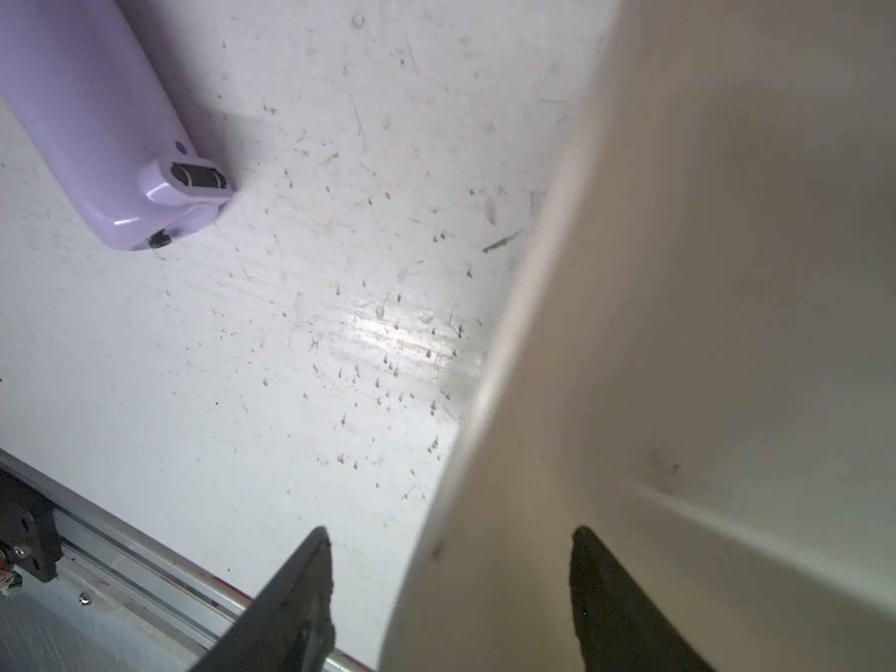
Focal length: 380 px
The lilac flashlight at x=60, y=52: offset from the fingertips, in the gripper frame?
Left by 10.2 cm; up by 10.5 cm; forward by 5.3 cm
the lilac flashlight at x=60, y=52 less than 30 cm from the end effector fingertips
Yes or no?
Yes
